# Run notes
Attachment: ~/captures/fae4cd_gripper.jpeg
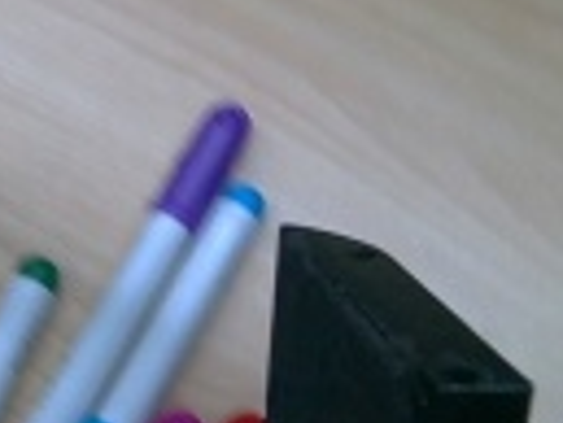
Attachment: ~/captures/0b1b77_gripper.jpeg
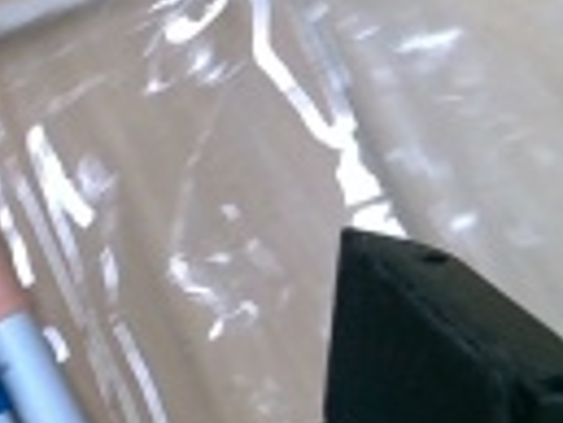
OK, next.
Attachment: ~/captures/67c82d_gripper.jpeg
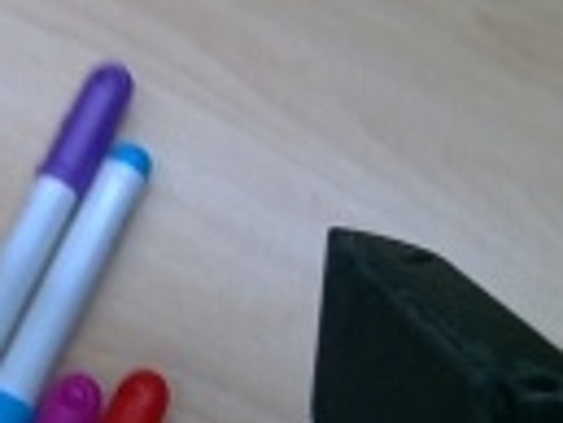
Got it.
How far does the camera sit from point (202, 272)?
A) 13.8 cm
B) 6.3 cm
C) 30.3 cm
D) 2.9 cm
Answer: C
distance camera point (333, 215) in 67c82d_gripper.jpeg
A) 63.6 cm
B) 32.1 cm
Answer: B
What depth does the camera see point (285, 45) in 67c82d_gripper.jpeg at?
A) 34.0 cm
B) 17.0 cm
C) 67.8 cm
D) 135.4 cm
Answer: A
